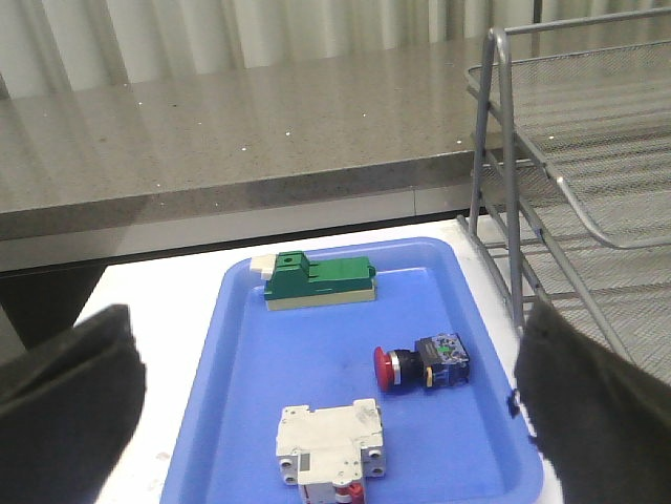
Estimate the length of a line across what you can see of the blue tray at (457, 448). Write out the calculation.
Physical size ≈ 25.6 cm
Edge pixels: (198, 371), (502, 371)
Size in pixels = 502 - 198 = 304 px
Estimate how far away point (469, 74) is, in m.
0.596
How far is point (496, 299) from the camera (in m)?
0.532
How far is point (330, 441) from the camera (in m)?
0.366
